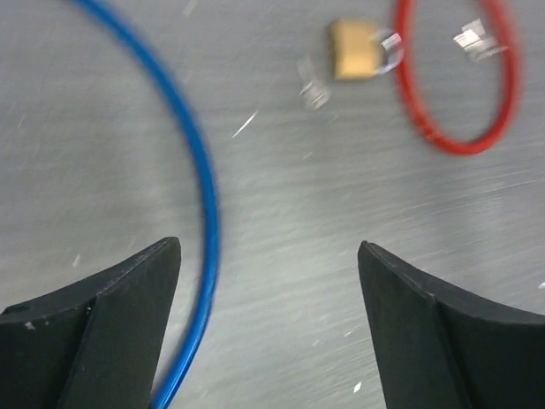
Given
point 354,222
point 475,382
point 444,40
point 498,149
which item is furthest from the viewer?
point 498,149

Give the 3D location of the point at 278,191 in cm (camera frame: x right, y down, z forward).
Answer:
(0.5, -1.1, 29.7)

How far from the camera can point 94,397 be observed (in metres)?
0.08

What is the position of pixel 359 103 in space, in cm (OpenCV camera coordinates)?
(8.1, -9.5, 32.5)

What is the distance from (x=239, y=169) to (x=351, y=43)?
0.15 metres

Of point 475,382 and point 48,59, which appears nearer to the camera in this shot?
point 475,382

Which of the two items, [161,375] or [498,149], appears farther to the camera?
[498,149]

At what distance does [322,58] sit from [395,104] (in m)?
0.09

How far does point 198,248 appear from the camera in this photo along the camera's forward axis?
273 millimetres

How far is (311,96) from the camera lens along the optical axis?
0.31m

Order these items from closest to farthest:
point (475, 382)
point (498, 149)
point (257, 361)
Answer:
point (475, 382) → point (257, 361) → point (498, 149)

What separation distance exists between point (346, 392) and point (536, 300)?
0.968 ft

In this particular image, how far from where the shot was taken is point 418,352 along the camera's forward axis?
0.286 feet

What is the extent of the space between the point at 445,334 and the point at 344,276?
25.7cm

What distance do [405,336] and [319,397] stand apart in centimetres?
26.8

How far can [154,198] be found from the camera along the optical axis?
0.26 meters

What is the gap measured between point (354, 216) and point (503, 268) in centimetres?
22.7

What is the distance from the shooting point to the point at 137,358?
101mm

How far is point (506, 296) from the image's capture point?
1.368 ft

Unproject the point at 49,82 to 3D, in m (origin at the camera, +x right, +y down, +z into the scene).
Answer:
(-0.149, -0.082, 0.231)

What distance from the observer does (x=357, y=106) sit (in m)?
0.33

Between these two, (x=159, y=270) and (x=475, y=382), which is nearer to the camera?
(x=475, y=382)

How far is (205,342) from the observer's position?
0.28 meters
